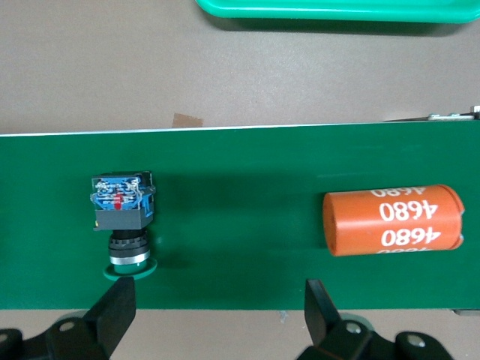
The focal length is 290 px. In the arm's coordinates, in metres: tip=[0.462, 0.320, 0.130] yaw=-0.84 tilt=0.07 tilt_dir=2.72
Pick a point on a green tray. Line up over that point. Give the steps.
Green tray: at (237, 239)
Spot straight below the gripper: (232, 245)
Gap right in the image ≈ 0.005 m
Gap up in the image ≈ 0.005 m
Image right, in the arm's axes = (cos(yaw), sin(yaw)) = (cos(-0.84), sin(-0.84)) = (0.667, -0.745)
Image up, in the arm's axes = (-sin(yaw), cos(yaw)) = (0.745, 0.667)
Move = gap right × image right + gap up × image up = 0.005 × (0.667, -0.745) + 0.005 × (0.745, 0.667) = (0.007, 0.000) m
New position = tip + move = (0.462, 0.320) + (0.007, 0.000) = (0.469, 0.320) m
Distance to move = √(0.007² + 0.000²) = 0.007 m
Lined up before moving (within 0.02 m)? 0.007 < 0.02, so yes
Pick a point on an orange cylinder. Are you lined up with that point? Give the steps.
Orange cylinder: at (418, 217)
Spot straight below the gripper: (232, 245)
Gap right in the image ≈ 0.124 m
Gap up in the image ≈ 0.031 m
Image right, in the arm's axes = (cos(yaw), sin(yaw)) = (cos(-0.84), sin(-0.84)) = (0.667, -0.745)
Image up, in the arm's axes = (-sin(yaw), cos(yaw)) = (0.745, 0.667)
Move = gap right × image right + gap up × image up = 0.124 × (0.667, -0.745) + 0.031 × (0.745, 0.667) = (0.106, -0.072) m
New position = tip + move = (0.462, 0.320) + (0.106, -0.072) = (0.568, 0.248) m
Distance to move = √(0.106² + (-0.072)²) = 0.128 m
Lined up (within 0.02 m)? 0.128 ≥ 0.02, so no
